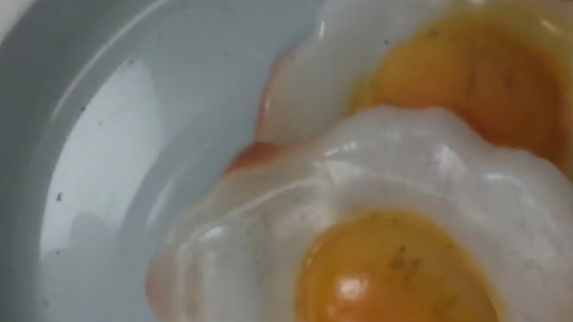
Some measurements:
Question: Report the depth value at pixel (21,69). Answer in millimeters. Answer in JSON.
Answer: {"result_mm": 187}

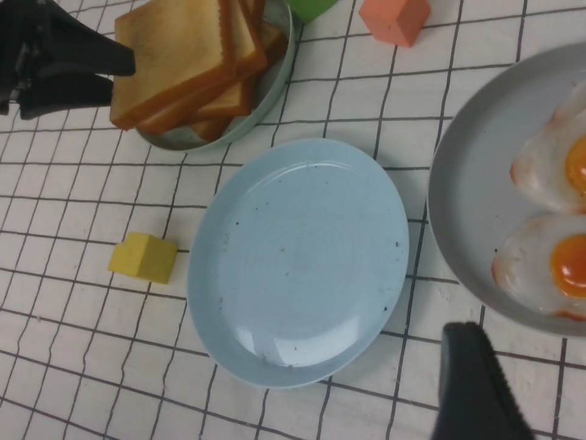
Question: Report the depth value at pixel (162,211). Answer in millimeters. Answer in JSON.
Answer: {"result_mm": 534}

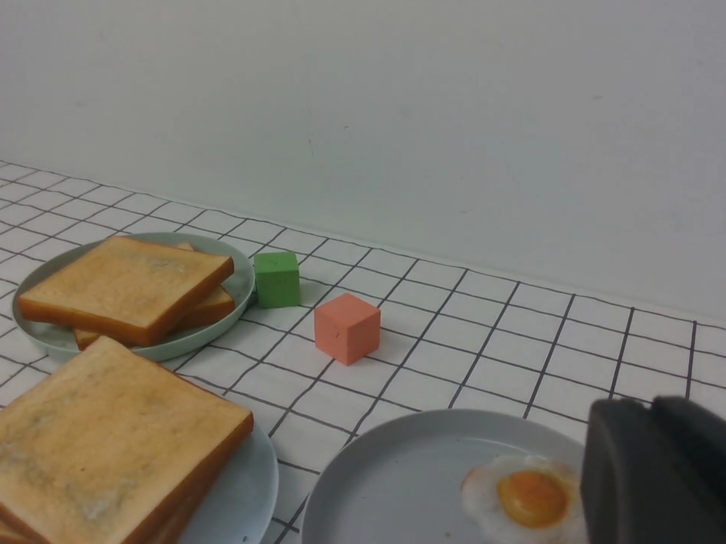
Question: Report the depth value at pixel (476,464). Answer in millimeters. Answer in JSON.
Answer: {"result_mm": 417}

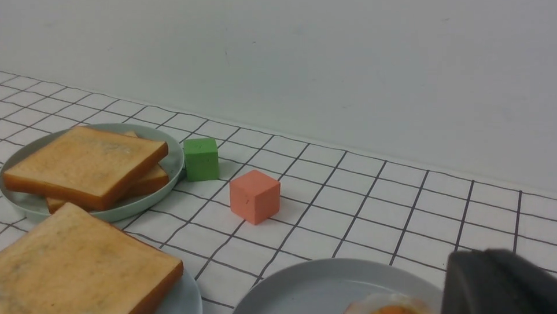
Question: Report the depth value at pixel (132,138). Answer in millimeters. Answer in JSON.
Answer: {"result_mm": 580}

